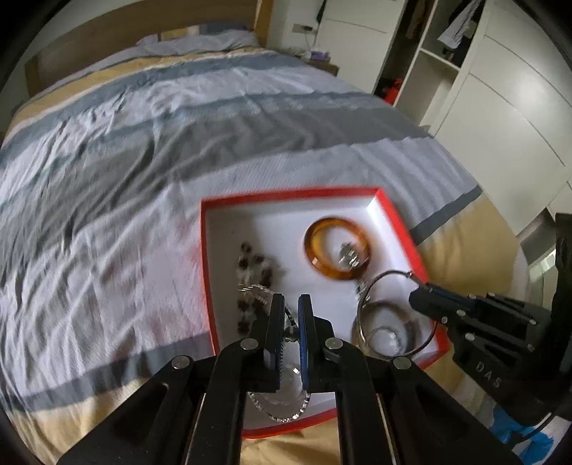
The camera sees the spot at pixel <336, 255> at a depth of 233 millimetres.
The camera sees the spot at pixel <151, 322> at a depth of 161 millimetres.
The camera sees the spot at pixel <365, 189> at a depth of 246 millimetres.
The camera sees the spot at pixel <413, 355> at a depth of 179 millimetres.
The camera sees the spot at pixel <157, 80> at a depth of 499 millimetres.
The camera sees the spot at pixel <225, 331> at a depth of 172 millimetres.
